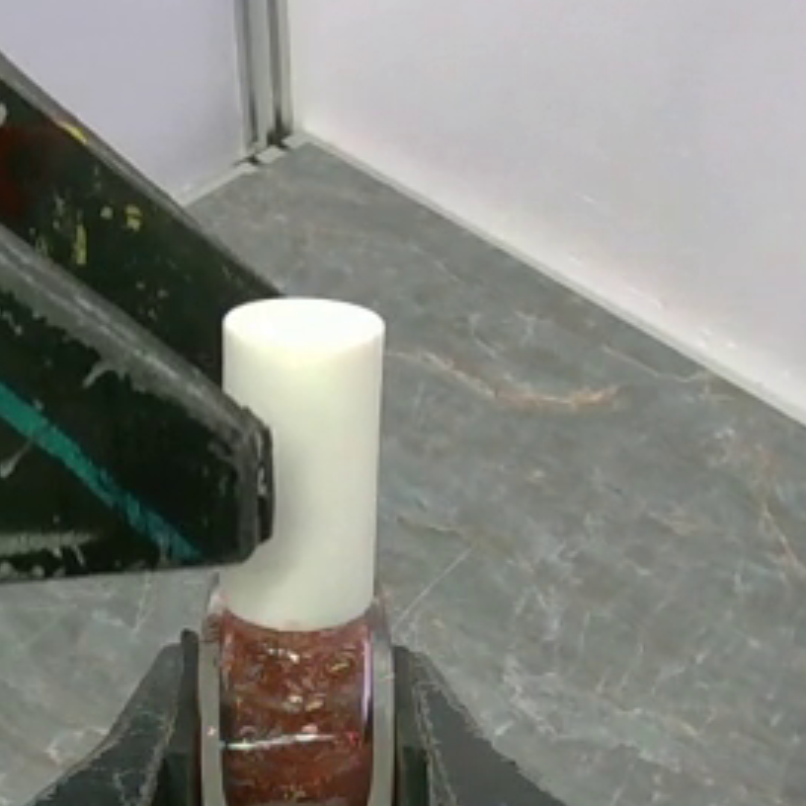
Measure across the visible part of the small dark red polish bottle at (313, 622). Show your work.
Physical size ≈ 1.8 cm
Endpoints: (205, 622), (383, 622)
Size in pixels = 383 - 205 = 178 px
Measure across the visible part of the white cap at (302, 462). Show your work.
Physical size ≈ 3.2 cm
Endpoints: (300, 629), (304, 301)
Size in pixels = √((304 - 300)² + (629 - 301)²) = 328 px
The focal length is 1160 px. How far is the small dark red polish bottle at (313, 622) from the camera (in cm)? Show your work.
Depth = focal length × physical size / size in pixels = 1160 × 1.8 / 178 = 11.7 cm
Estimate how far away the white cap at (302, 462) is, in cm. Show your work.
Depth = focal length × physical size / size in pixels = 1160 × 3.2 / 328 = 11.3 cm
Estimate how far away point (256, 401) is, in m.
0.11
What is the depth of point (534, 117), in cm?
76.8
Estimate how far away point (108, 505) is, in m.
0.10
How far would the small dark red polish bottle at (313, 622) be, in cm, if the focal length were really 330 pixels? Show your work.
Depth = focal length × physical size / size in pixels = 330 × 1.8 / 178 = 3.3 cm
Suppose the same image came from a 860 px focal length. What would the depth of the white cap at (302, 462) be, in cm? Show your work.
Depth = focal length × physical size / size in pixels = 860 × 3.2 / 328 = 8.4 cm
